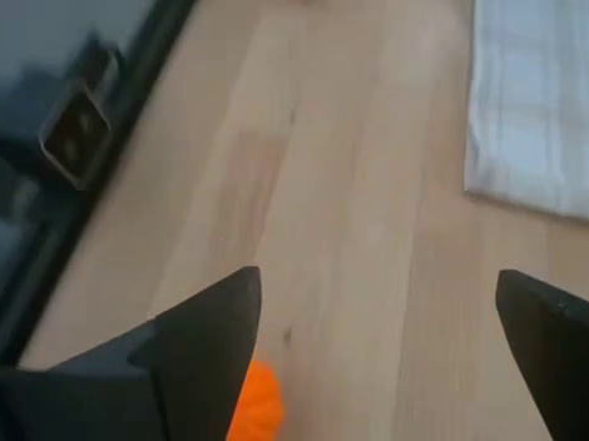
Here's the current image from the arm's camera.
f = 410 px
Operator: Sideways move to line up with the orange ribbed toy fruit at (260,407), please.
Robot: For the orange ribbed toy fruit at (260,407): 1.9 in to the left.
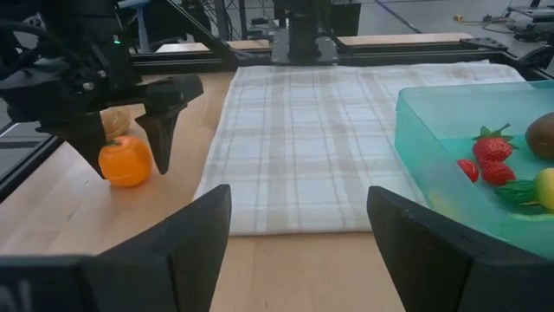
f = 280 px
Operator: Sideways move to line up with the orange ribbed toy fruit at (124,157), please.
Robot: For the orange ribbed toy fruit at (124,157): 6.7 in to the left.
